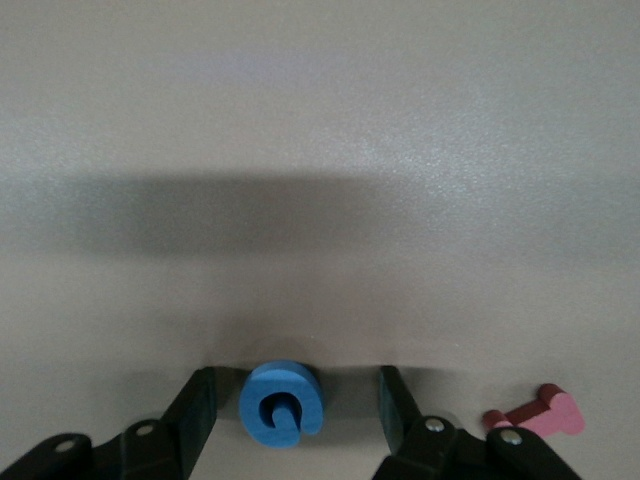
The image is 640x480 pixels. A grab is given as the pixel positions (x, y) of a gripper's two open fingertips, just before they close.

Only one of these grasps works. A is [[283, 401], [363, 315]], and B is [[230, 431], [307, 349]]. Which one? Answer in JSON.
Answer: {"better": "B", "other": "finger_hits_object"}

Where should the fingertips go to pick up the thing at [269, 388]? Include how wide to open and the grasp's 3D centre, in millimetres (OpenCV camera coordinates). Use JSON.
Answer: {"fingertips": [[213, 385], [352, 418]], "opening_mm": 54, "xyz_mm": [-15, 61, 146]}

